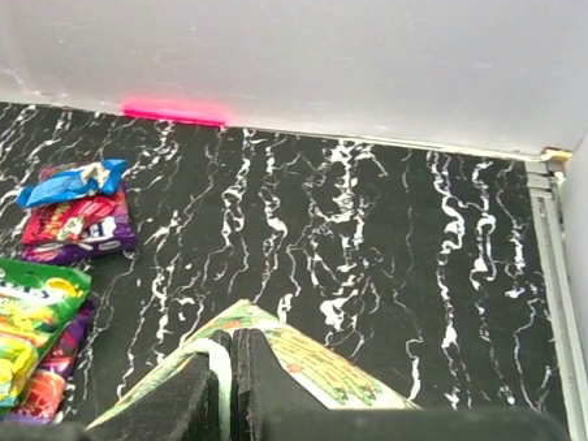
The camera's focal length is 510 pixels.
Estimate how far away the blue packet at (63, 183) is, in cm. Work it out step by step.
Physical size ≈ 11.3 cm
Edge pixels: (21, 190), (121, 175)
Size in pixels = sqrt((121 - 21)^2 + (190 - 175)^2) = 101 px
Distance from the camera = focal length * physical size / size in pixels = 510 * 11.3 / 101 = 57.1 cm
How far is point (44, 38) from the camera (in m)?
0.710
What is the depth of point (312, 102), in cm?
71.4
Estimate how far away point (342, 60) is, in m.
0.661
